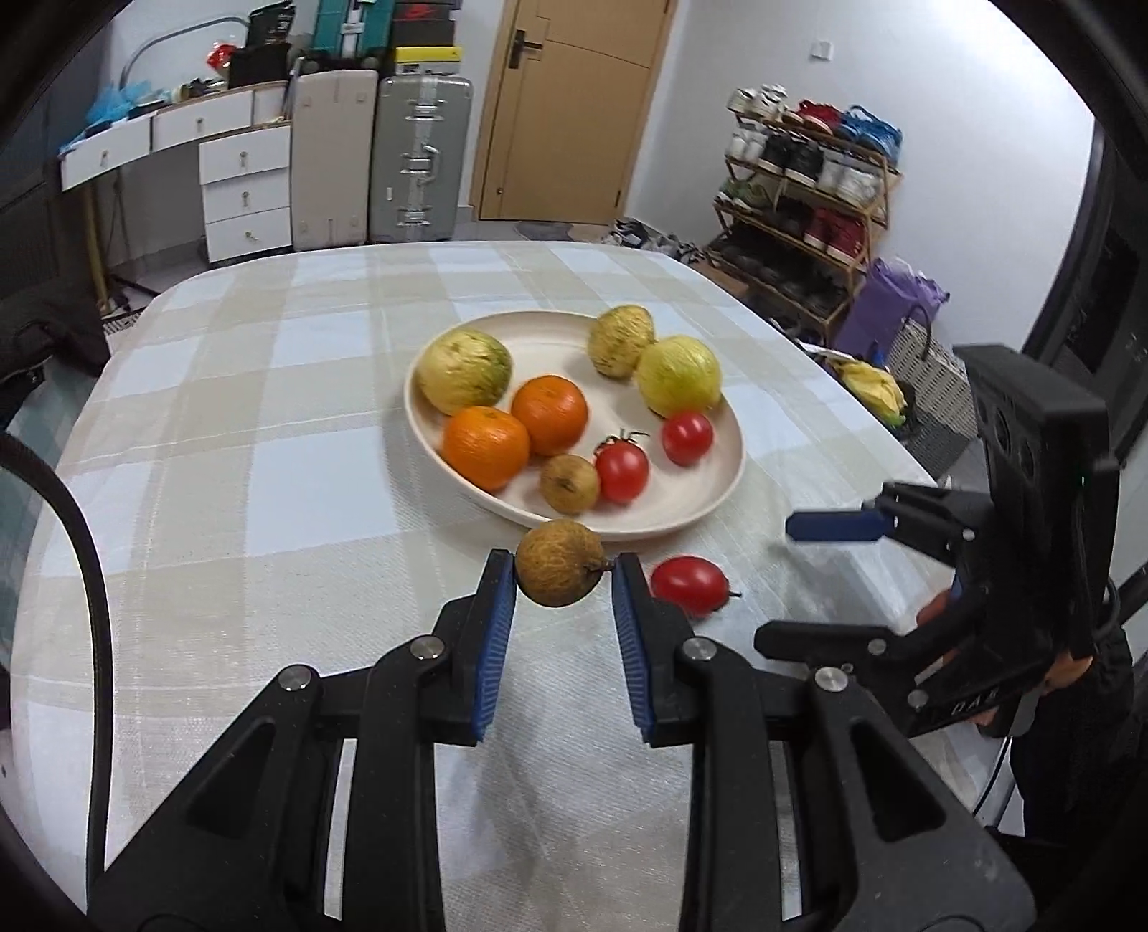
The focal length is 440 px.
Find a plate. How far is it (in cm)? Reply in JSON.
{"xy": [725, 473], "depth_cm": 23.4}
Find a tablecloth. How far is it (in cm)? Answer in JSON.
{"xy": [215, 502], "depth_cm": 16.7}
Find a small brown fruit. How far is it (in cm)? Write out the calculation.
Location: (560, 563)
Endpoints: (519, 584), (600, 540)
Apparent size = sqrt((600 - 519)^2 + (584 - 540)^2) = 92 px
True size ≈ 2.5 cm
Distance from the camera = focal length * true size / apparent size = 440 * 2.5 / 92 = 12.0 cm
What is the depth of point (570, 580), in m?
0.110
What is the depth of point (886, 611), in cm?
19.9
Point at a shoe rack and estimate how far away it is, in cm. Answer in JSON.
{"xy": [803, 207], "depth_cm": 126.3}
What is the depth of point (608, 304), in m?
0.412
